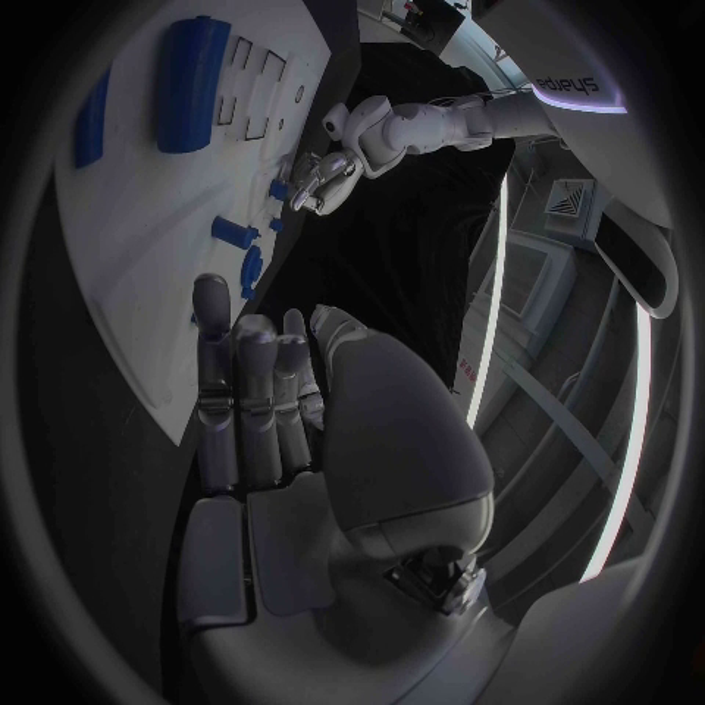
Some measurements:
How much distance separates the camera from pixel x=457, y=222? Roughly 1.096 meters from the viewpoint.
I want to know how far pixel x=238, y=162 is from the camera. 0.162 meters, roughly.
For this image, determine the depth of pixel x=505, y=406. Maybe 2.168 meters.
